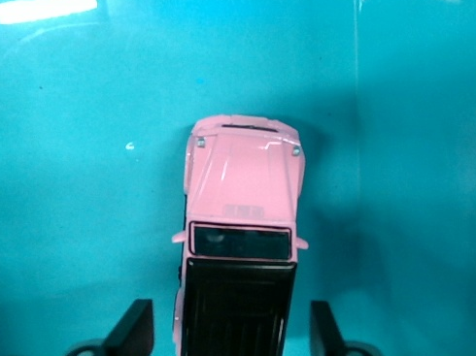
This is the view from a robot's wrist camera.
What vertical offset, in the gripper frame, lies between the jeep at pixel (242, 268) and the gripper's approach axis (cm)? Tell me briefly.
You need 2.8cm up.
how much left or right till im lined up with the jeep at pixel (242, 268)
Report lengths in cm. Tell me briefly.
That's 0.4cm to the right.
